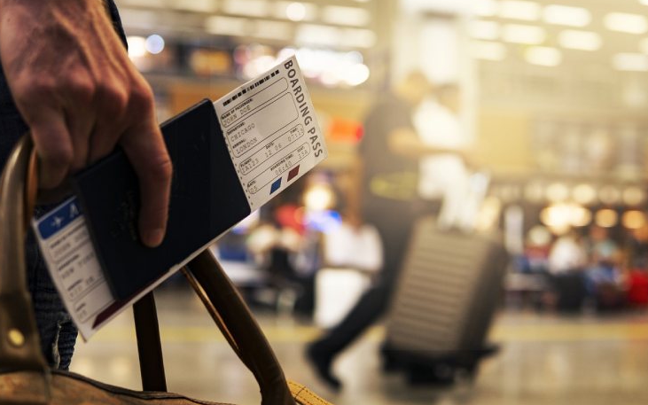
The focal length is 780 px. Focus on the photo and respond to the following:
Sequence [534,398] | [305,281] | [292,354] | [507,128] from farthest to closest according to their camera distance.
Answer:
[507,128] > [305,281] > [292,354] > [534,398]

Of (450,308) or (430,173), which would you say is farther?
(430,173)

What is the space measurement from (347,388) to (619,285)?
1047 centimetres

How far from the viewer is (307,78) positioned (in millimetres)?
16008

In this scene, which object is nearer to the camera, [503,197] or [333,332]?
[333,332]

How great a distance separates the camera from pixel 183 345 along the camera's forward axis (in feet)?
18.2

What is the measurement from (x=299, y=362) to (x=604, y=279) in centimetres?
964

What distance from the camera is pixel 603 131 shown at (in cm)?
1871

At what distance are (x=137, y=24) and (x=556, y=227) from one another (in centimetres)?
1108

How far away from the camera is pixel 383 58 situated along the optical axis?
7.35 m

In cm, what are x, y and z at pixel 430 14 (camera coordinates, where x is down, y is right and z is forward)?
(-192, 109, 801)

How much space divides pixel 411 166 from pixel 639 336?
4.43 meters

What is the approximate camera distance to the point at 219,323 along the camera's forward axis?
825 mm

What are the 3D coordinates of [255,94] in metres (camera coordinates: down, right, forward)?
(-0.11, -0.07, 0.80)

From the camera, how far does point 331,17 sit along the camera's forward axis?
16684 mm

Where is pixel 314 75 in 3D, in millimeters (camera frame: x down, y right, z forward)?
(-2650, -204, 16322)

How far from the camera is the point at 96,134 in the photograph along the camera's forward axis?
0.64m

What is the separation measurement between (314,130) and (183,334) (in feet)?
18.8

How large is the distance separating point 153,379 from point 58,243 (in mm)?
271

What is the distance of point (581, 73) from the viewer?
18.7 metres

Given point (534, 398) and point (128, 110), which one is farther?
point (534, 398)

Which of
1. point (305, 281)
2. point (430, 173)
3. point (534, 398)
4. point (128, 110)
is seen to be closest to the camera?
point (128, 110)

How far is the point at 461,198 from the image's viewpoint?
447 cm
